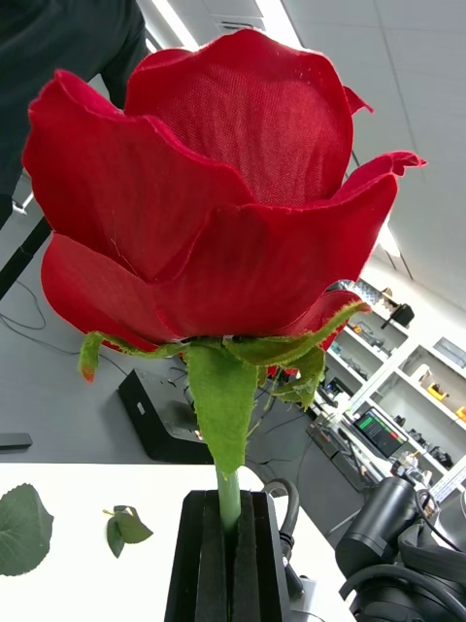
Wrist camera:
Input: Distance of pixel column 77, row 567 from camera < 0.2 m?
Output: nope
Input: Quick sanity check: pixel column 102, row 598 more than 0.24 m out from the camera?
Output: yep
Input: Is pixel column 181, row 406 out past 1 m from the camera?
Output: yep
